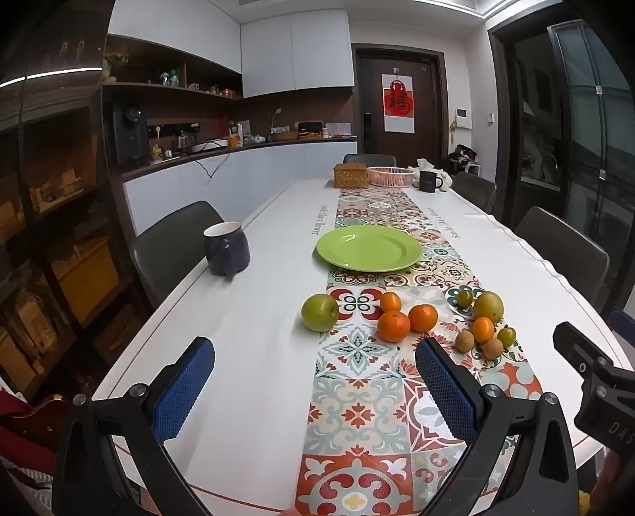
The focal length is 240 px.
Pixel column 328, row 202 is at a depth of 88.4 cm.
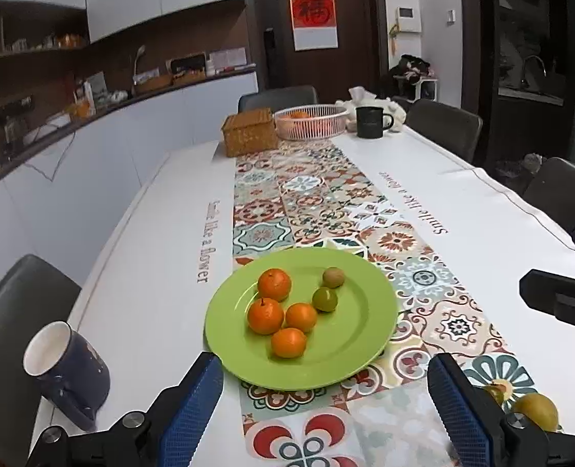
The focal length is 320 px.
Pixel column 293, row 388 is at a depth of 25.9 cm.
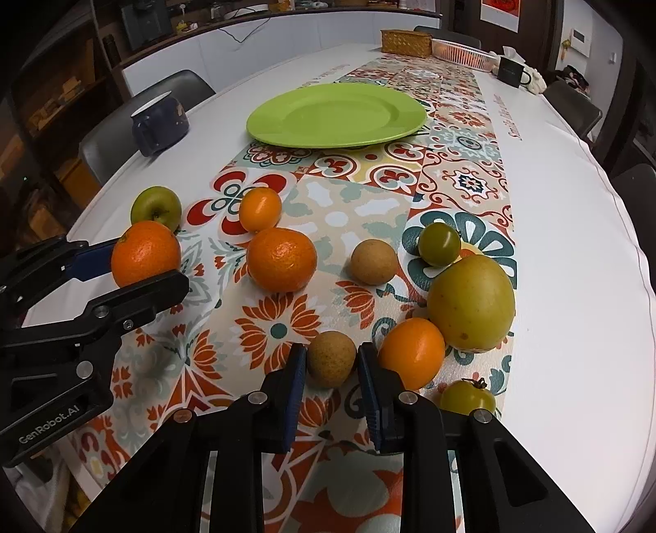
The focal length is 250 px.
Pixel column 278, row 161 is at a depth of 23.2 cm.
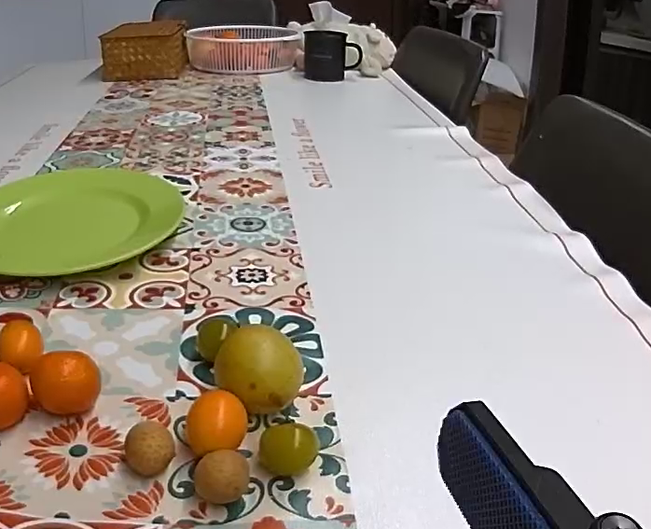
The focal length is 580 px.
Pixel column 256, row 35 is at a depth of 126.9 cm.
